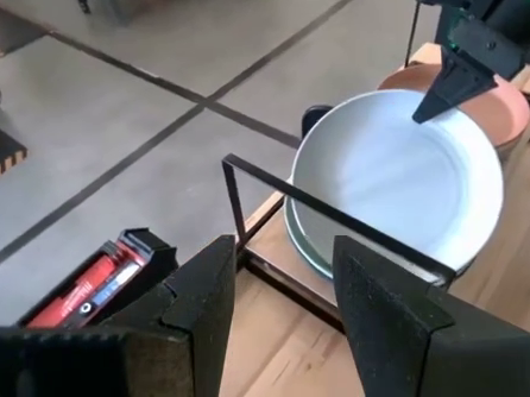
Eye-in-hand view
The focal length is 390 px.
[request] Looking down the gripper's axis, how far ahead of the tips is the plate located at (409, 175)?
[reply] 0.287 metres
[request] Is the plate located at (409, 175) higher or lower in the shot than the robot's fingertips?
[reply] higher
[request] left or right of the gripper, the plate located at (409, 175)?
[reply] right
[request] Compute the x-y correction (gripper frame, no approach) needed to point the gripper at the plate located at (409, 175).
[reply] right by 0.151 metres; down by 0.072 metres
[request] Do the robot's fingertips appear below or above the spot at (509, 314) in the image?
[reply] above
